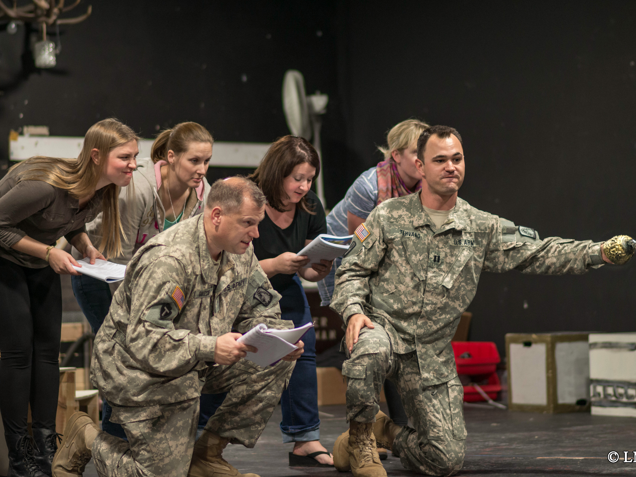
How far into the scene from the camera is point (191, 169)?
5.70m

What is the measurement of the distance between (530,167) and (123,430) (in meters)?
6.83

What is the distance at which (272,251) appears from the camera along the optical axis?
19.6 feet

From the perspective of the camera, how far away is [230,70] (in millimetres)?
14088

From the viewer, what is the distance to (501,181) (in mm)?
11685

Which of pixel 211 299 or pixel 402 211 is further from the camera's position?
pixel 402 211

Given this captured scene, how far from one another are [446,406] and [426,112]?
7603 millimetres

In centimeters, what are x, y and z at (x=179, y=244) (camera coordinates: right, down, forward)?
(-41, 2, 453)

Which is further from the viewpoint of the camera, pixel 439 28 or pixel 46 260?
pixel 439 28

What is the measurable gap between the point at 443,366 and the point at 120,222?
4.30 ft

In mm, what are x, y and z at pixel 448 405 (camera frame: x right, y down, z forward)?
(468, 599, 5460)

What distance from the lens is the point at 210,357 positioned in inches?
169

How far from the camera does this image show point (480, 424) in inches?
332

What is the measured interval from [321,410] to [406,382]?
467 cm

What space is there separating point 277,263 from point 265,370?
2.72 ft

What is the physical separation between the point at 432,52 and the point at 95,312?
758cm

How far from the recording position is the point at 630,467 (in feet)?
17.5

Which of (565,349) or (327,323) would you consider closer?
(565,349)

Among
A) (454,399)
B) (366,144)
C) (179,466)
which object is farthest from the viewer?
(366,144)

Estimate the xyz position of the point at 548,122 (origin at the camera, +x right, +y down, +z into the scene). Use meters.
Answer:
(1.64, -0.82, 10.86)

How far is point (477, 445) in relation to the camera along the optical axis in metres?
6.79

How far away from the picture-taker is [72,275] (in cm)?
552

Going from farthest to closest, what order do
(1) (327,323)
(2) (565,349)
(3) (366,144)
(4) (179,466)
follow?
(3) (366,144) > (1) (327,323) > (2) (565,349) > (4) (179,466)
